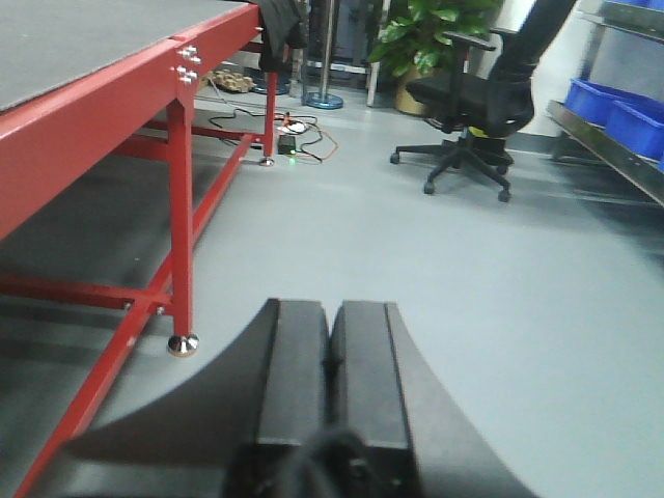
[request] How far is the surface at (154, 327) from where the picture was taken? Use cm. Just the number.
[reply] 145.4
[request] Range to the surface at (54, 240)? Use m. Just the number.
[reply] 1.768
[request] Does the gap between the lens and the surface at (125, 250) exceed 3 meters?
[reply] No
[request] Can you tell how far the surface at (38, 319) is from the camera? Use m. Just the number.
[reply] 1.430
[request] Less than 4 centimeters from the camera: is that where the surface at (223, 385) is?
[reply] No
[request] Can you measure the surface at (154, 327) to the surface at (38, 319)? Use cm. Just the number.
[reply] 31.2
